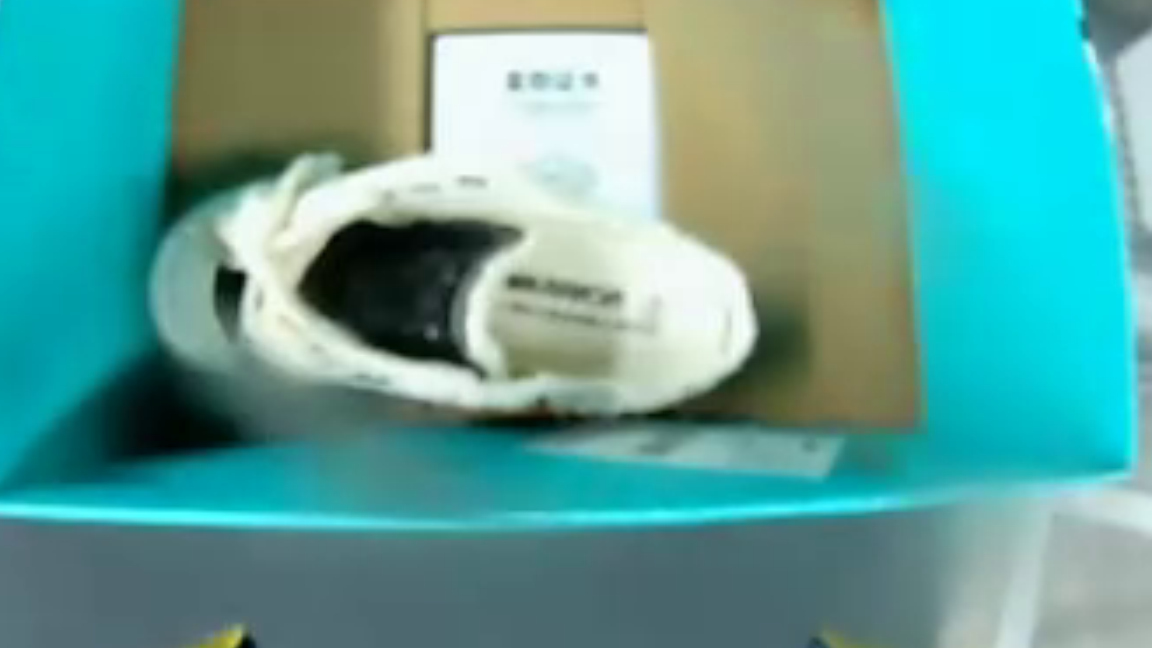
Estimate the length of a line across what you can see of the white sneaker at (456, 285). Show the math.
Real size ≈ 8.3 cm
Edge pixels: (436, 405), (476, 171)
Size in pixels = √((476 - 436)² + (405 - 171)²) = 237 px
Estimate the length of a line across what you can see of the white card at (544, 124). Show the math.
Real size ≈ 11.0 cm
Edge pixels: (432, 124), (656, 124)
Size in pixels = 656 - 432 = 224 px
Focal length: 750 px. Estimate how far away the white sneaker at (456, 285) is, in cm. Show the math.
Distance from the camera = focal length × real size / size in pixels = 750 × 8.3 / 237 = 26.3 cm
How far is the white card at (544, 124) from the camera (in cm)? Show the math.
Distance from the camera = focal length × real size / size in pixels = 750 × 11.0 / 224 = 36.8 cm
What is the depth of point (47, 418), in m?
0.240
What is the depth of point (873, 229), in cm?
34.4
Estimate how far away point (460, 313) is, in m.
0.256
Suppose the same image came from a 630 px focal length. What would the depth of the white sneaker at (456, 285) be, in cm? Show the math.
Distance from the camera = focal length × real size / size in pixels = 630 × 8.3 / 237 = 22.1 cm
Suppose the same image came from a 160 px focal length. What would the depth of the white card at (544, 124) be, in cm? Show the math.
Distance from the camera = focal length × real size / size in pixels = 160 × 11.0 / 224 = 7.9 cm
